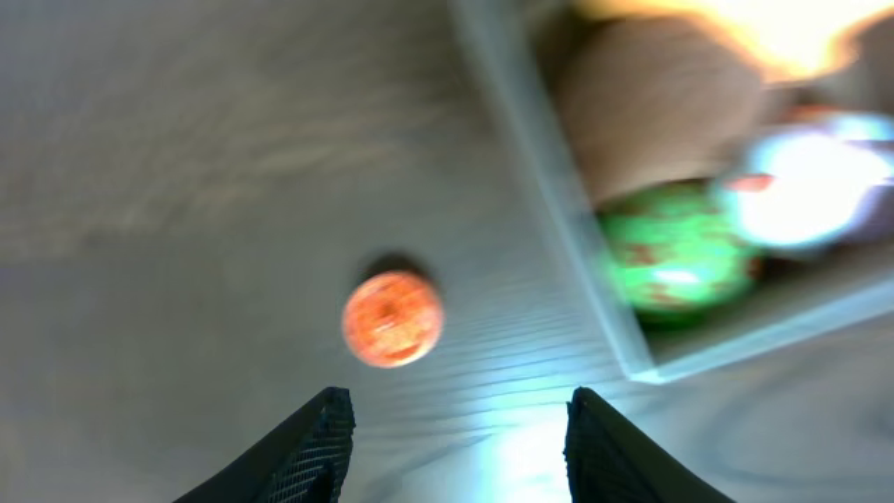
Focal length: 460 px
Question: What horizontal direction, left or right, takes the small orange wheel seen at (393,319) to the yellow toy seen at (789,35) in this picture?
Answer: right

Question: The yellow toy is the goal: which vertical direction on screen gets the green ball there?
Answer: up

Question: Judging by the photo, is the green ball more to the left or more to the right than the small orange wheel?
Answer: right

